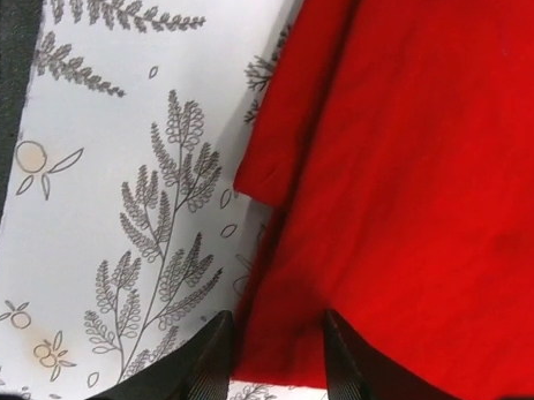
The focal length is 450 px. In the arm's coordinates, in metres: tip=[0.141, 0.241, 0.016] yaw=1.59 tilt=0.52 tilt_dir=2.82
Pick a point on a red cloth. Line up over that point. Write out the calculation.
Red cloth: pixel (463, 204)
Going straight down, the gripper lands at: (276, 319)
Gap right in the image ≈ 0.058 m
Gap up in the image ≈ 0.037 m
Image right, in the arm's axes = (cos(yaw), sin(yaw)) = (cos(1.59), sin(1.59)) = (-0.019, 1.000)
Image up, in the arm's axes = (-sin(yaw), cos(yaw)) = (-1.000, -0.019)
Move = gap right × image right + gap up × image up = 0.058 × (-0.019, 1.000) + 0.037 × (-1.000, -0.019) = (-0.038, 0.057) m
New position = tip + move = (0.141, 0.241) + (-0.038, 0.057) = (0.103, 0.298) m
Distance to move = √((-0.038)² + 0.057²) = 0.069 m
Lined up before moving (within 0.02 m)? 0.069 ≥ 0.02, so no
